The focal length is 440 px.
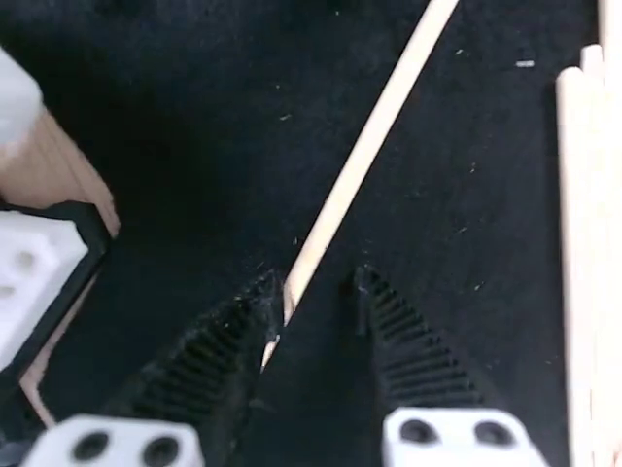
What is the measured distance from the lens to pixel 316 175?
4.65 inches

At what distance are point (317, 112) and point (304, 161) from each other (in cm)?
1.3

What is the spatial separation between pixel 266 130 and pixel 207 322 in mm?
51

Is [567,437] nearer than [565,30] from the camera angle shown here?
No

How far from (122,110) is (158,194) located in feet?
0.076

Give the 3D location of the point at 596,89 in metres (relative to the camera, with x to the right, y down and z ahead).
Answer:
(0.073, -0.034, 0.110)

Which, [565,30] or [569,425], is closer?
[565,30]

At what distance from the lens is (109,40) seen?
0.364 ft

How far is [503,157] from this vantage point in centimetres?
11.6

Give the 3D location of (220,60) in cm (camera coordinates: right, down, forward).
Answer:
(-2.2, -4.2, 11.2)

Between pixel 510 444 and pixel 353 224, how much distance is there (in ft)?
0.207

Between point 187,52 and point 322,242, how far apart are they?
2.37 inches

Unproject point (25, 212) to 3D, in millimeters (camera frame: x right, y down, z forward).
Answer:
(-74, -4, 118)

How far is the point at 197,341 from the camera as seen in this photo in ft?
0.327

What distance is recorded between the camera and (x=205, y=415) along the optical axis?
0.084 metres

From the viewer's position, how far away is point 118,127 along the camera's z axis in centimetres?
11.6

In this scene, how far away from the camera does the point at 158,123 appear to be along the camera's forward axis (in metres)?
0.116

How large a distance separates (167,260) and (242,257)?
0.021 m

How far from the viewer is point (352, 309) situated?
0.127 meters

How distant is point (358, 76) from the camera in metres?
0.112
